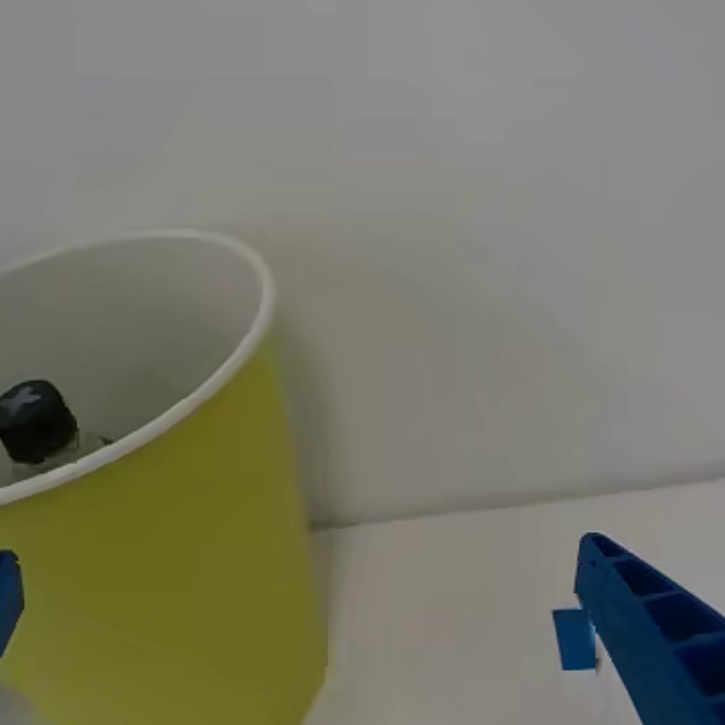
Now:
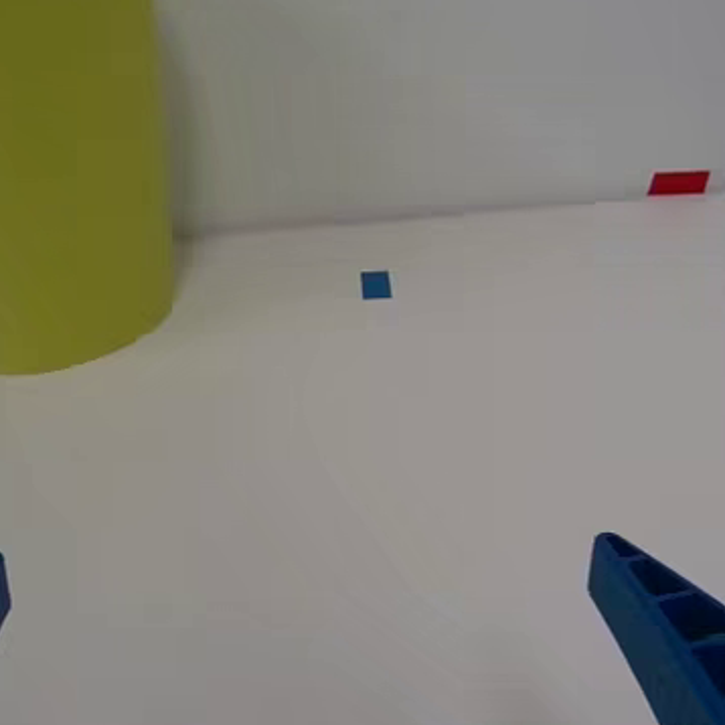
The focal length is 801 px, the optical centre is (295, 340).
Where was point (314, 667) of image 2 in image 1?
out of view
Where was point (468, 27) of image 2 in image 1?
[676, 296]
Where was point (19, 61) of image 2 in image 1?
[128, 553]
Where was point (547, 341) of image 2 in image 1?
out of view
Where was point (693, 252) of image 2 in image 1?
out of view
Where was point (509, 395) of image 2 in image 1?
out of view
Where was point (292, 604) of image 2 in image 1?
out of view
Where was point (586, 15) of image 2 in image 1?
out of view
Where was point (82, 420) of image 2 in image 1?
out of view
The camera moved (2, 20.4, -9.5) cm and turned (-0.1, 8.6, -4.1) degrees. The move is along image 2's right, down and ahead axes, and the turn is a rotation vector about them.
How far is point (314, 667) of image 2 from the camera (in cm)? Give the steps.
In image 1: out of view, so can't triangulate
Depth ≈ 28.7 cm
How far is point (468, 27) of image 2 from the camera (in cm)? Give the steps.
In image 1: (676, 296)
Lens distortion: small
Corrected for the turn = (676, 296) rotated by (0.1, -8.6, 4.1) degrees = (540, 319)
Shift in y = 319 - 27 = 292 px
Pixels from centre = 319 - 340 = -21 px
Depth = (focal length * move down - pixels from centre * move ahead) / shift = (801 * 20.4 - (-21) * (-9.5)) / 292 = (16340.4 - 199.5) / 292 = 16140.9 / 292 = 55.3 cm
